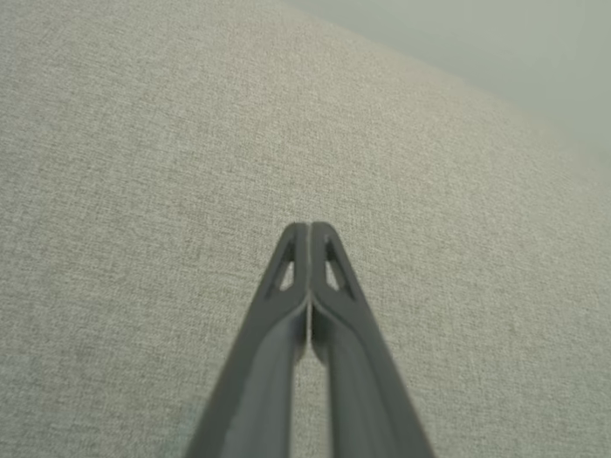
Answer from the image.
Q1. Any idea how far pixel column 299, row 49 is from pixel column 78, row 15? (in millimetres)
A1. 156 mm.

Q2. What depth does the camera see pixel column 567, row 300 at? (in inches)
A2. 10.5 in.

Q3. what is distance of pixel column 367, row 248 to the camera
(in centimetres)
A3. 22.2 cm.

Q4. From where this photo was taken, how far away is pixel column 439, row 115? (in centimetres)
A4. 35.0 cm.

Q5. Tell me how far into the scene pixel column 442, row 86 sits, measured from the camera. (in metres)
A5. 0.409 m.

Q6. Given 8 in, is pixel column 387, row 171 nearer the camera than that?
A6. No.

